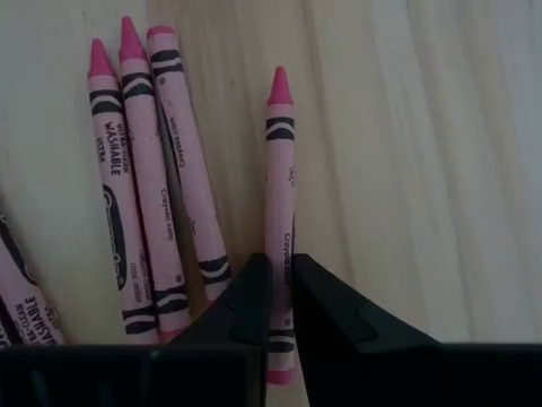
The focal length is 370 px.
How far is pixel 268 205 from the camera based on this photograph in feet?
0.342

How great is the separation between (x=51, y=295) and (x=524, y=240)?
150mm

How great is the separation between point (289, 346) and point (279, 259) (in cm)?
2.3

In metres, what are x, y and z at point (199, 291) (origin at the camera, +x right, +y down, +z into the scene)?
(-0.021, 0.025, 0.105)

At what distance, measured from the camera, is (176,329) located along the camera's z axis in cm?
9.9

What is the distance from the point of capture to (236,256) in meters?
0.108

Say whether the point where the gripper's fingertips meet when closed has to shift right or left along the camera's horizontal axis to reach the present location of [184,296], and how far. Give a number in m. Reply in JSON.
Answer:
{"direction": "left", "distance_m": 0.028}

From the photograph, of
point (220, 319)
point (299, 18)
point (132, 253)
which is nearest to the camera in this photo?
point (220, 319)

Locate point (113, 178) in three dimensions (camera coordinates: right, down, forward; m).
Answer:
(-0.043, -0.007, 0.098)

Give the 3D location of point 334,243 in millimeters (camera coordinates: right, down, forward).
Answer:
(19, 12, 115)

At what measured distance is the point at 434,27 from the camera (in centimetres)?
12.7

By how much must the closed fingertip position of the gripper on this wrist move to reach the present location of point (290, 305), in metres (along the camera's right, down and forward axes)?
(0.002, 0.009, -0.009)

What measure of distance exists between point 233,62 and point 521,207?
107 millimetres

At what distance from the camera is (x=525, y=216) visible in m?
0.129

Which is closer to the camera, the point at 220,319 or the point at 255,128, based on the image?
the point at 220,319

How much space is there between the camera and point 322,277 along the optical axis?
89 millimetres

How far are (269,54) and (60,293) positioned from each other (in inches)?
3.69

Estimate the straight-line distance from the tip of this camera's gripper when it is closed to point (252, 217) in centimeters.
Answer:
1.7

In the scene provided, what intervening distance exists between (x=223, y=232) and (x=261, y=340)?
4.7cm

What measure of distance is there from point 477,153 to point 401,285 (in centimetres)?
5.2

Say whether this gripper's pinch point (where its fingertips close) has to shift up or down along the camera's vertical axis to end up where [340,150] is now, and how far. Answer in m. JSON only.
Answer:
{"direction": "up", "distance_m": 0.036}

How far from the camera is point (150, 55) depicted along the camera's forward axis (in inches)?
4.08

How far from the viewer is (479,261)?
0.124 meters

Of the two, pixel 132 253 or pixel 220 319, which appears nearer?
pixel 220 319

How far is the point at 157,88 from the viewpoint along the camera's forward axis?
0.103 m

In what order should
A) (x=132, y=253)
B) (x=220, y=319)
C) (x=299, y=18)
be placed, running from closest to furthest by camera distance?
(x=220, y=319) < (x=132, y=253) < (x=299, y=18)

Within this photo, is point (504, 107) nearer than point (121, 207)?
No
